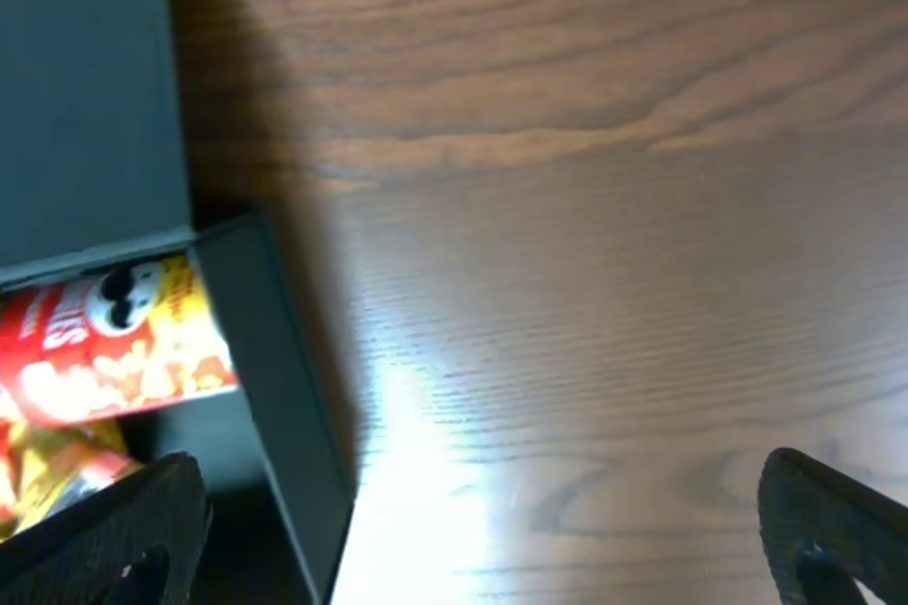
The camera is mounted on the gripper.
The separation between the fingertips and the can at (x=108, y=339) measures 8 inches.
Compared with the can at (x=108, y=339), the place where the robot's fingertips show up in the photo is lower.
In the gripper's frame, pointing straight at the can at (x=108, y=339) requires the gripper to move down.
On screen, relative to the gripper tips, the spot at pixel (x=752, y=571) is lower.
